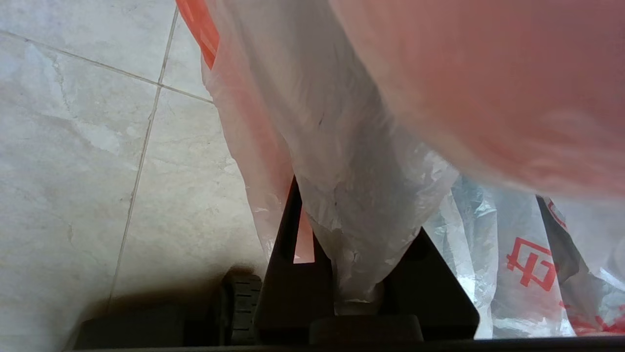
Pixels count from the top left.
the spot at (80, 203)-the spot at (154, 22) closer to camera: The spot at (154, 22)
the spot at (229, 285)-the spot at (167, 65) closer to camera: The spot at (167, 65)
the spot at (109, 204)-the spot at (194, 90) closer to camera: The spot at (194, 90)
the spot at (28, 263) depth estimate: 47.3 centimetres
